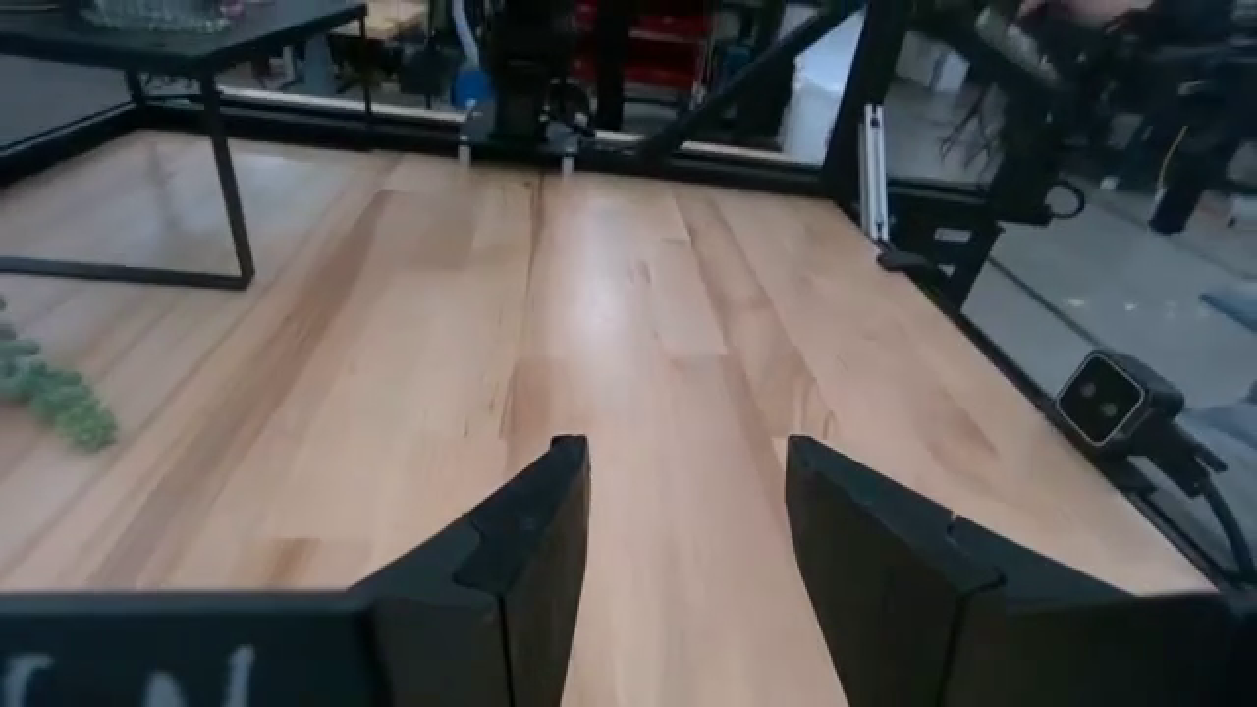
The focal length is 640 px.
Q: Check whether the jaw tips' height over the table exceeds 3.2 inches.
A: Yes
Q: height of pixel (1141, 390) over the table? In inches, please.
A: Its height is 2.1 inches.
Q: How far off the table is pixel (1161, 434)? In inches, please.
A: It's 1.4 inches up.
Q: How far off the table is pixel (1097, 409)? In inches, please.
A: It's 1.1 inches up.
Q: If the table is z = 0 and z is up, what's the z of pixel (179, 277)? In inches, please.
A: Its height is 0.0 inches.
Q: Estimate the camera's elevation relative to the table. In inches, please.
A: The camera is at 8.4 inches.
